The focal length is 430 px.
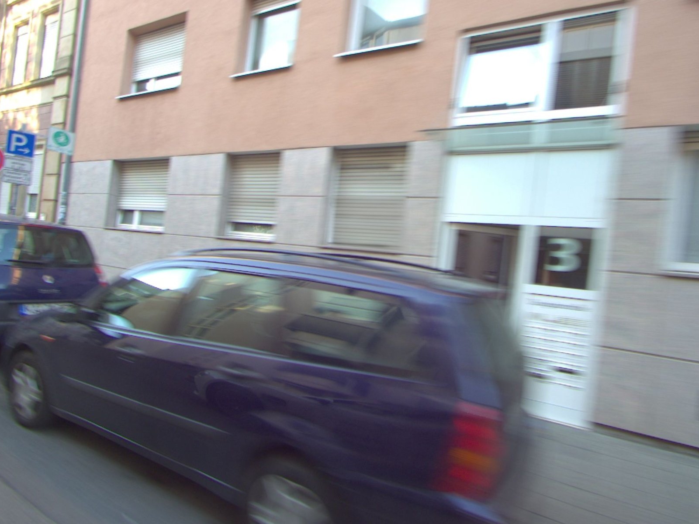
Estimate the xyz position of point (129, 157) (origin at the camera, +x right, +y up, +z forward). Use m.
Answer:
(-4.60, 2.10, 9.10)

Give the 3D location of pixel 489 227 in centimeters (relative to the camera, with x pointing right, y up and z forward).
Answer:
(177, 41, 544)

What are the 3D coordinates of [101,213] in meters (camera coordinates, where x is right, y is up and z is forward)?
(-5.39, 1.00, 9.48)

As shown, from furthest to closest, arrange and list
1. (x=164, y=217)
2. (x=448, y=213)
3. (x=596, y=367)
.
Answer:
1. (x=164, y=217)
2. (x=448, y=213)
3. (x=596, y=367)

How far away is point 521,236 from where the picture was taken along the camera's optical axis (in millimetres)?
5391

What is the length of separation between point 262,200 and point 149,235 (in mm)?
2785

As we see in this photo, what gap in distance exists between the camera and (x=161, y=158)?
8604mm

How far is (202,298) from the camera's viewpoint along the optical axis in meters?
2.65

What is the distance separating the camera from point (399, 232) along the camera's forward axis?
19.2ft

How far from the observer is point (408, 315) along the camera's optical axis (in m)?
2.01

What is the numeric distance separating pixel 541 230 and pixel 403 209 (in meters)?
1.80

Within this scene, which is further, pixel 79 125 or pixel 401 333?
pixel 79 125

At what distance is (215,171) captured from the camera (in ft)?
25.2

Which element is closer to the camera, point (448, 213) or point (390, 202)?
point (448, 213)

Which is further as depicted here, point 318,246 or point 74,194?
point 74,194

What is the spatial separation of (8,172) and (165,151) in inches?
102

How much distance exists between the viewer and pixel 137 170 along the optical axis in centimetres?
929

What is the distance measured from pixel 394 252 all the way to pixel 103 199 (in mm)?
7179

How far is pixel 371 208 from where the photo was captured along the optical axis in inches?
250

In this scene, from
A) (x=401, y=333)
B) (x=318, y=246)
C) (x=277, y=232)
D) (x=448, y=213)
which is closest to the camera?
(x=401, y=333)

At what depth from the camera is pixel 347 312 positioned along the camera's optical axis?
226 cm

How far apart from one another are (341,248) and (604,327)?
3.35 meters

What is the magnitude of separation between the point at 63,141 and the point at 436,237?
723 cm
